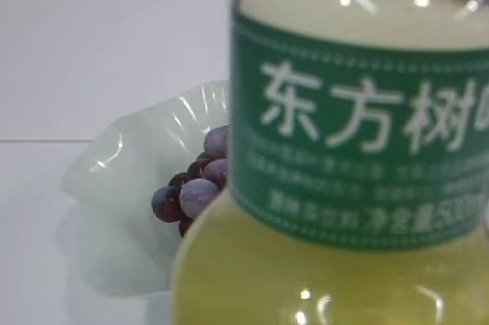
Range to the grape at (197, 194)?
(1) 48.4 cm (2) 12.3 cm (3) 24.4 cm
(3)
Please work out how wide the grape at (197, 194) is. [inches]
0.7 in.
